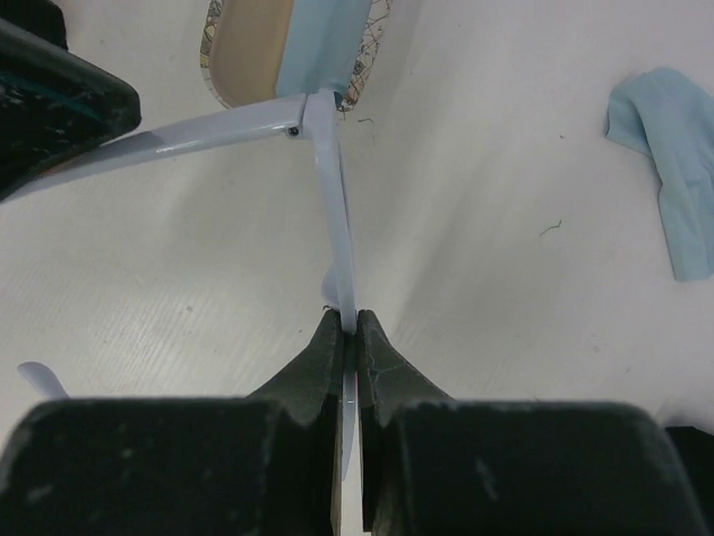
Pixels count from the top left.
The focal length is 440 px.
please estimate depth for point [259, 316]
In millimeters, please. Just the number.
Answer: 273
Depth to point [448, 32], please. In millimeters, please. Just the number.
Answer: 275
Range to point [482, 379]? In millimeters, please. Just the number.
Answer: 280
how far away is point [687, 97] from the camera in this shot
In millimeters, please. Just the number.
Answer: 275
